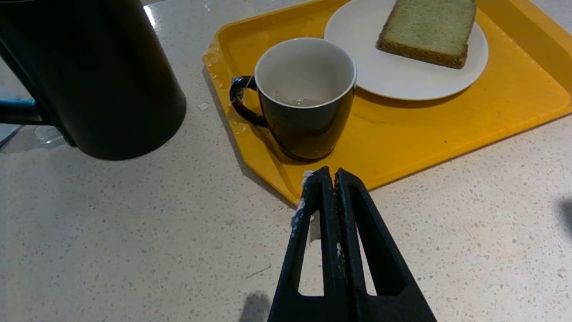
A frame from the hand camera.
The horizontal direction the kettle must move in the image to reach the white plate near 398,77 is right.
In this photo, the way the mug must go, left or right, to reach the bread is right.
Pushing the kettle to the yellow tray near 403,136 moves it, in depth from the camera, farther
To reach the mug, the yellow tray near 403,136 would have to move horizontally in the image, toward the left.
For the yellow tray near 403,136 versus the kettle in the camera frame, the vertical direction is down.
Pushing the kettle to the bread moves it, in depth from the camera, farther
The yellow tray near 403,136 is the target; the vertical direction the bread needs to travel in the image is down.
